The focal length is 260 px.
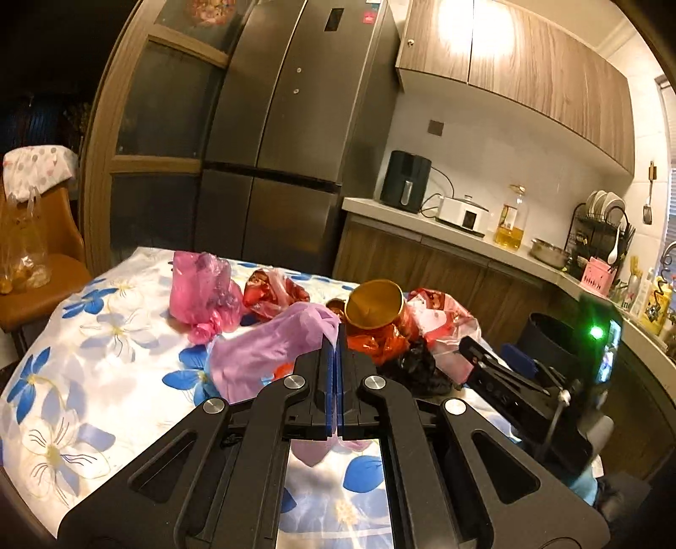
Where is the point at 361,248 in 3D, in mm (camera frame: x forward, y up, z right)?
(1050, 83, 105)

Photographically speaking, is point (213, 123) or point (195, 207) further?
point (195, 207)

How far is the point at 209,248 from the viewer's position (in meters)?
1.168

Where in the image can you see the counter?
(429, 222)

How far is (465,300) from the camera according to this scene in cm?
94.8

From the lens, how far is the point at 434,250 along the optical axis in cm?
95.1

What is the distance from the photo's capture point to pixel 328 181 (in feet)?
2.923

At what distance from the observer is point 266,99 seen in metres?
0.875

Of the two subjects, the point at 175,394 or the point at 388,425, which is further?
the point at 175,394

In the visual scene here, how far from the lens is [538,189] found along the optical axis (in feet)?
3.753

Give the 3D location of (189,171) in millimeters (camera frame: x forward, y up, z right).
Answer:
(1055, 479, -716)

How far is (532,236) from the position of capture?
1.225 metres

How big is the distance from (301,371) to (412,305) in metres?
0.241

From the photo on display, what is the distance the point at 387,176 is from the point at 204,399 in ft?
4.200

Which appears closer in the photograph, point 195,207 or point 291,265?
point 291,265

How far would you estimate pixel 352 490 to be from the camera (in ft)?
0.492

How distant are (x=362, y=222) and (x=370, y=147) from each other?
41.2 cm

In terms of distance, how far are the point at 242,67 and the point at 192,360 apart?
4.132ft

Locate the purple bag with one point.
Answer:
[270, 354]
